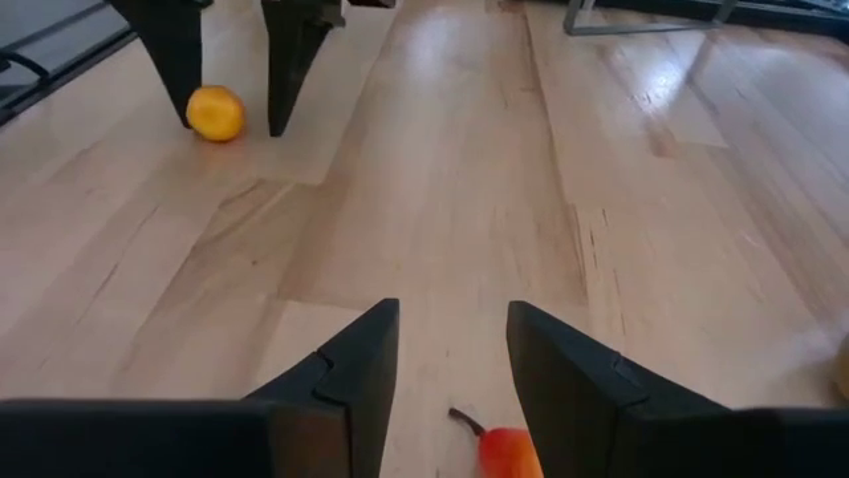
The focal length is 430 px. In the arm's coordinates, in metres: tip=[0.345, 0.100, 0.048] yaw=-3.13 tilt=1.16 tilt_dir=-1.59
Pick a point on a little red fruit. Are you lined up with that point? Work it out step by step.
Little red fruit: at (511, 453)
Spot straight below the gripper: (436, 423)
Error right in the picture ≈ 0.020 m
Error up in the picture ≈ -0.018 m
Picture right, in the arm's axes = (cos(yaw), sin(yaw)) = (cos(-3.13), sin(-3.13)) = (-1.000, -0.012)
Picture up, in the arm's axes = (-sin(yaw), cos(yaw)) = (0.012, -1.000)
Move = error right * picture right + error up * picture up = 0.020 * (-1.000, -0.012) + (-0.018) * (0.012, -1.000) = (-0.020, 0.018) m
New position = tip + move = (0.345, 0.100) + (-0.020, 0.018) = (0.325, 0.118) m
Length of the move = sqrt((-0.020)^2 + 0.018^2) = 0.027 m
Lined up (within 0.02 m)? 0.027 >= 0.02, so no
